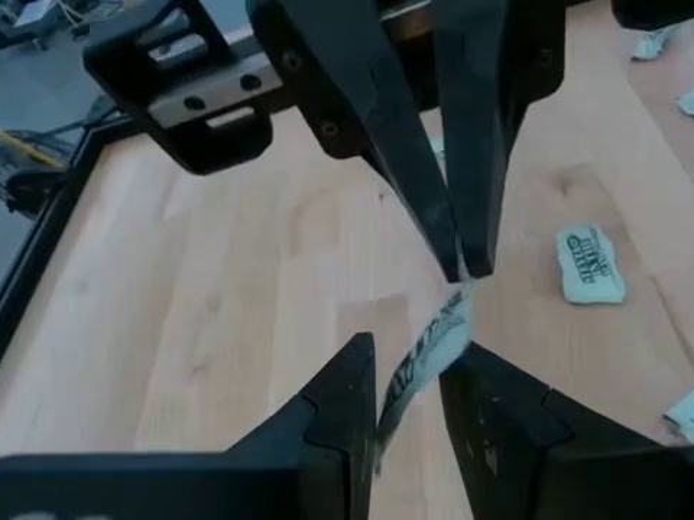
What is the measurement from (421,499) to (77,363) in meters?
0.287

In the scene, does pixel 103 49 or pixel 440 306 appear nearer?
pixel 103 49

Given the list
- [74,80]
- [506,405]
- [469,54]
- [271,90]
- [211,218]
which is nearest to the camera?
[506,405]

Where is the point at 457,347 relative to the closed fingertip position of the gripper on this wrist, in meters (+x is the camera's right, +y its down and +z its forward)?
(0.008, -0.004, -0.022)

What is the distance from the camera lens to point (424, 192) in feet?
0.304

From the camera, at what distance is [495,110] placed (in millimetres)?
93

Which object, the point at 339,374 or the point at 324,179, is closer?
the point at 339,374

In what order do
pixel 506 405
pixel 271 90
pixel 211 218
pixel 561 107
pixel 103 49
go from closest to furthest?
1. pixel 506 405
2. pixel 103 49
3. pixel 271 90
4. pixel 561 107
5. pixel 211 218

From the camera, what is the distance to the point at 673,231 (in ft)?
0.890

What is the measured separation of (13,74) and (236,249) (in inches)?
166.19

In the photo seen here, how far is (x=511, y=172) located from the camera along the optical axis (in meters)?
0.341

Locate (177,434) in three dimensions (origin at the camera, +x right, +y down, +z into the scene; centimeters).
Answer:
(-10.9, 11.2, 30.1)

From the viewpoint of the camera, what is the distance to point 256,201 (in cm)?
41.6

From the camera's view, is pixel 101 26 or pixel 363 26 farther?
pixel 101 26

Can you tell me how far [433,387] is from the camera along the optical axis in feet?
0.864

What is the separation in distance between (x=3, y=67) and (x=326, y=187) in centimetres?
453.8

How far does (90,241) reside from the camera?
46.1 centimetres

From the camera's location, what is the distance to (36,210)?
0.519 metres

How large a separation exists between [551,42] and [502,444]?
0.106 meters

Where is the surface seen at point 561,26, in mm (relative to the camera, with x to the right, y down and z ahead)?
(56, -61, 120)

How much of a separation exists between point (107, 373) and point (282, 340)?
0.469 feet

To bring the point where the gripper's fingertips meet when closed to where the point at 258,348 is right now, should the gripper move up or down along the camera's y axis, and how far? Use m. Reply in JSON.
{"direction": "down", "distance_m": 0.040}

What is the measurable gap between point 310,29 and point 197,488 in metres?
0.104

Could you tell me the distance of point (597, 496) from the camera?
1.84 inches

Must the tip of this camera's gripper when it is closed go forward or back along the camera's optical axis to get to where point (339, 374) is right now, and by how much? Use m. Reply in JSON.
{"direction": "back", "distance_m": 0.028}

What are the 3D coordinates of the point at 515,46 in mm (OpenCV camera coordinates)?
(45, -57, 123)

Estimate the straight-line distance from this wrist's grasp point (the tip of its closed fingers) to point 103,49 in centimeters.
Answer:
11.6
